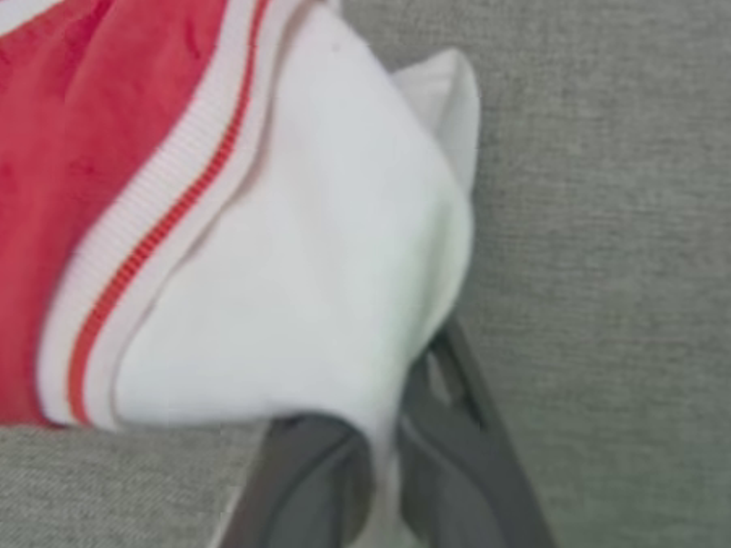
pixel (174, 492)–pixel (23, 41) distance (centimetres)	8.8
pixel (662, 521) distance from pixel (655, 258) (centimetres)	4.8
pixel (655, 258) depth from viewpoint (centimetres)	15.0
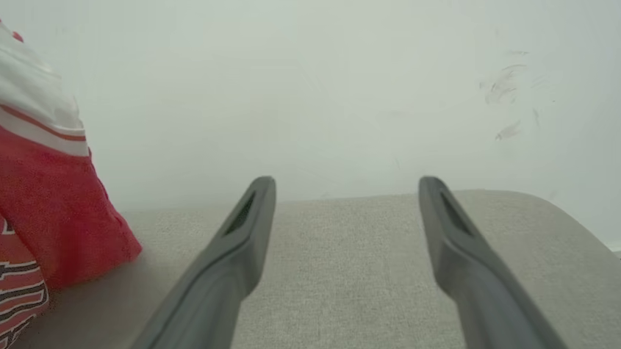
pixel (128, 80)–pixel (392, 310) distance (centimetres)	57.0
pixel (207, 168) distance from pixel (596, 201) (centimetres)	79.5
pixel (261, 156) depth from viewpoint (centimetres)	67.7
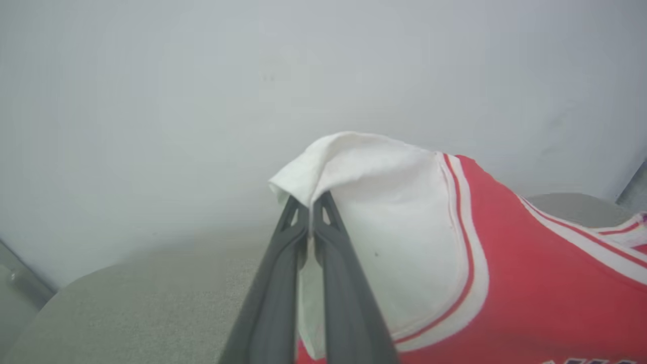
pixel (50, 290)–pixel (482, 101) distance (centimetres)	117.1
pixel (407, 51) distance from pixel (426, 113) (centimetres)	13.9
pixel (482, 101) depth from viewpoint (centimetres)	54.4
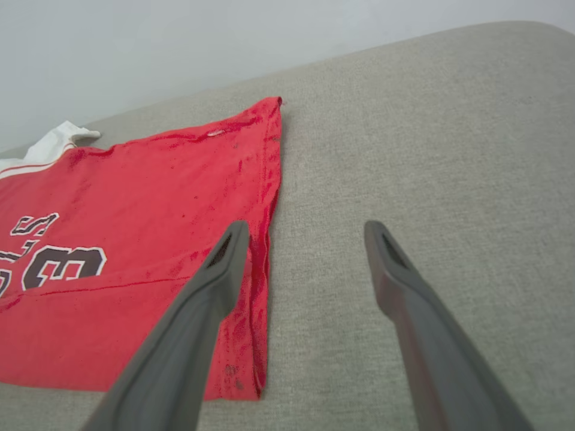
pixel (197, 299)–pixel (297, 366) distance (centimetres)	11.0
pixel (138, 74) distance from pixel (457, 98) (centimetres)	57.4
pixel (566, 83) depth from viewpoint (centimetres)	23.5
